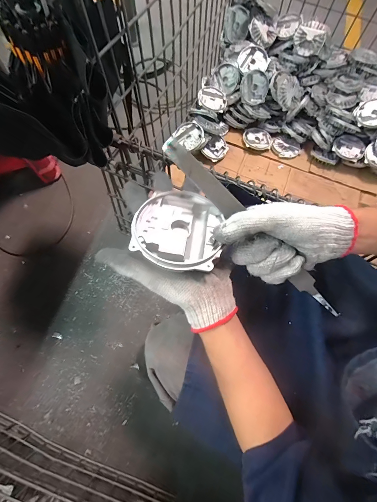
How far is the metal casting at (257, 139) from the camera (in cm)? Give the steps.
Edges: (242, 139), (272, 139)
True size ≈ 11.5 cm
Size in the image = 272 - 242 = 30 px
Focal length ≈ 250 px
Distance = focal length * true size / size in the image = 250 * 11.5 / 30 = 95.8 cm
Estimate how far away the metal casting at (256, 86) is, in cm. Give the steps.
Edges: (254, 70), (254, 106)
True size ≈ 13.5 cm
Size in the image = 106 - 70 = 36 px
Distance = focal length * true size / size in the image = 250 * 13.5 / 36 = 93.8 cm
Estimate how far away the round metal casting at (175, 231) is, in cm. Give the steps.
Edges: (128, 247), (222, 247)
True size ≈ 11.3 cm
Size in the image = 222 - 128 = 94 px
Distance = focal length * true size / size in the image = 250 * 11.3 / 94 = 30.1 cm
